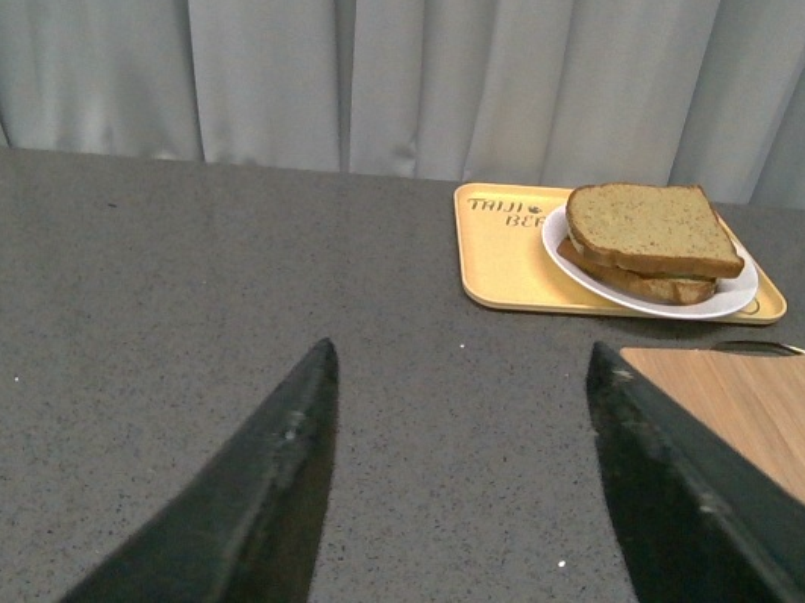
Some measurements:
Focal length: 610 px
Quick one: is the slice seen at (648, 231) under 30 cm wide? Yes.
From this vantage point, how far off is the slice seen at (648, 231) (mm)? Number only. 550
